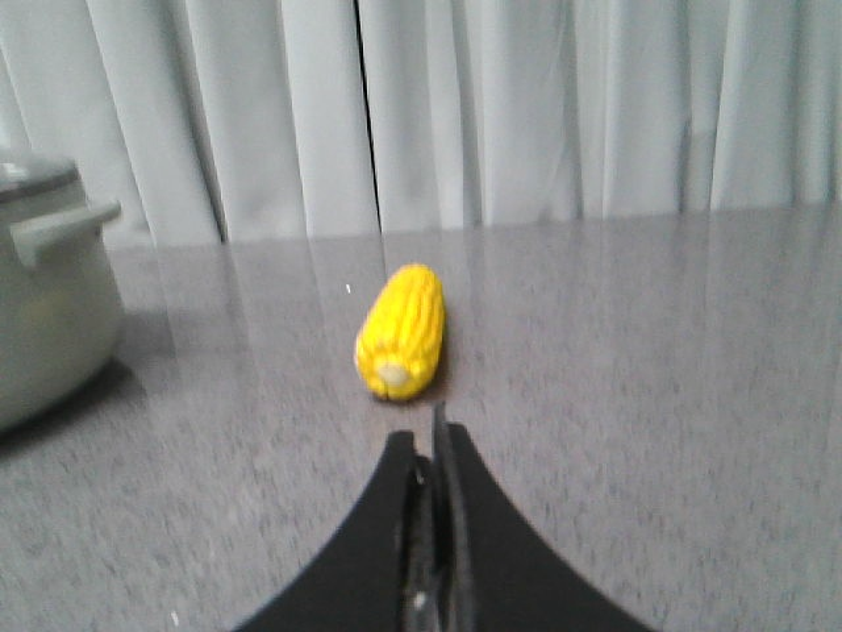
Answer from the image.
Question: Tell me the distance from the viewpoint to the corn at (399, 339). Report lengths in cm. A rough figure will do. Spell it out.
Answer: Thirty-eight centimetres.

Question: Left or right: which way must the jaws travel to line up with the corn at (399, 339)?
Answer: Left.

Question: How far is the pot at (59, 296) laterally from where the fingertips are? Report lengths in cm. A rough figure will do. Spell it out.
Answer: Left by twenty-two centimetres.

